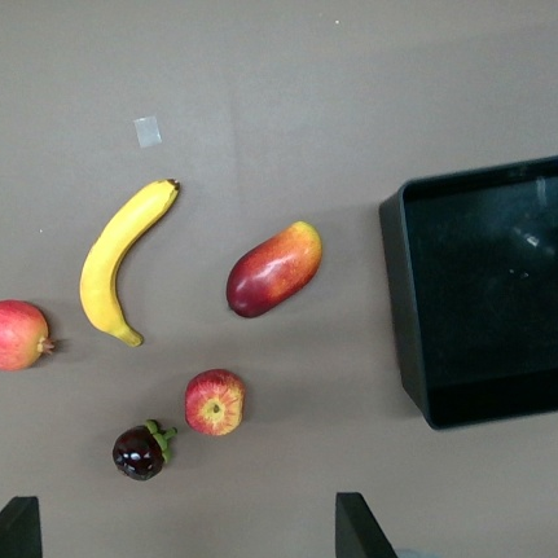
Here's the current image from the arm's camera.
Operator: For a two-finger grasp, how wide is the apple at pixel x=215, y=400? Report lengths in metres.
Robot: That'd be about 0.062 m.
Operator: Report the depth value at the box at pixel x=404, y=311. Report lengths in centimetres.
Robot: Maybe 51.3 cm.
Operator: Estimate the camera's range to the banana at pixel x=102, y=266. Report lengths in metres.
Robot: Looks like 0.531 m.
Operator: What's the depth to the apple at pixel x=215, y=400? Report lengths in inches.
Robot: I'd say 21.0 in.
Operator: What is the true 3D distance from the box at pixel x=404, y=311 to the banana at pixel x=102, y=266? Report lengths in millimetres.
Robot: Around 317 mm, point to point.
